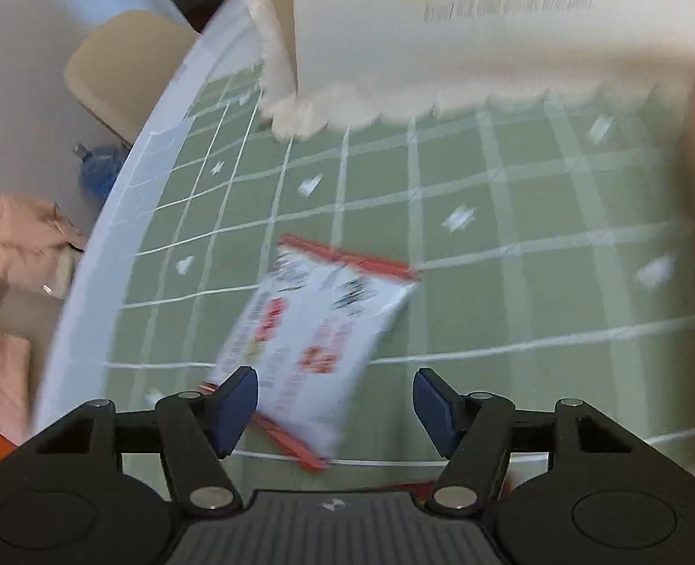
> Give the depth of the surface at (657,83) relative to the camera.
189 millimeters
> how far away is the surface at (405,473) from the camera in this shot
165 millimeters
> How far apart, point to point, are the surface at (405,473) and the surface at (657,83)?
278 millimeters
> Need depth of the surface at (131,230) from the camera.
344 millimeters
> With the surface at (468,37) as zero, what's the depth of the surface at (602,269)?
-63 millimeters
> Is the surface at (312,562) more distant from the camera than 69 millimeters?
Nope
